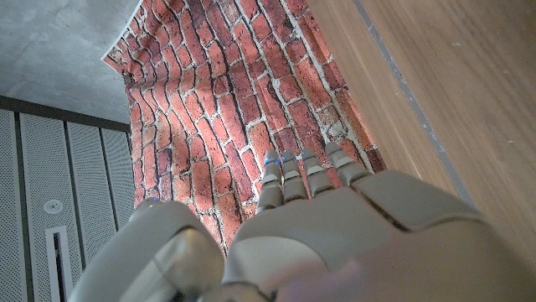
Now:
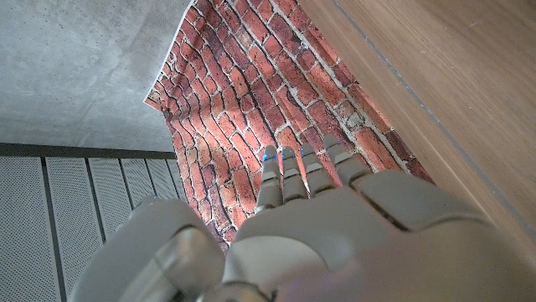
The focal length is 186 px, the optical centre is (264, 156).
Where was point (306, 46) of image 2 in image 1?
[297, 35]
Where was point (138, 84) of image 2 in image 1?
[97, 36]
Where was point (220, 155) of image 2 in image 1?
[182, 140]
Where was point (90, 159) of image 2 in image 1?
[23, 115]
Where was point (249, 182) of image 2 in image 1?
[210, 178]
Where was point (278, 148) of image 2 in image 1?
[248, 145]
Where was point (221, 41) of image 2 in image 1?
[204, 8]
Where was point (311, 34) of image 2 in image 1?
[305, 23]
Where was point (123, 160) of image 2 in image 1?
[70, 124]
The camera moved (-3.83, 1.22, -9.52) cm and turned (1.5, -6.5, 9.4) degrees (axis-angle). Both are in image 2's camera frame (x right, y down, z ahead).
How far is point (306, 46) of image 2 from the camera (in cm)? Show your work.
In image 1: (297, 35)
Lens distortion: small, but non-square pixels can throw off triangulation
Depth by eye ≈ 71.1 cm
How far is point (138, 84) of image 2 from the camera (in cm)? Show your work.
In image 1: (97, 36)
Lens distortion: small, but non-square pixels can throw off triangulation
Depth by eye ≈ 113.1 cm
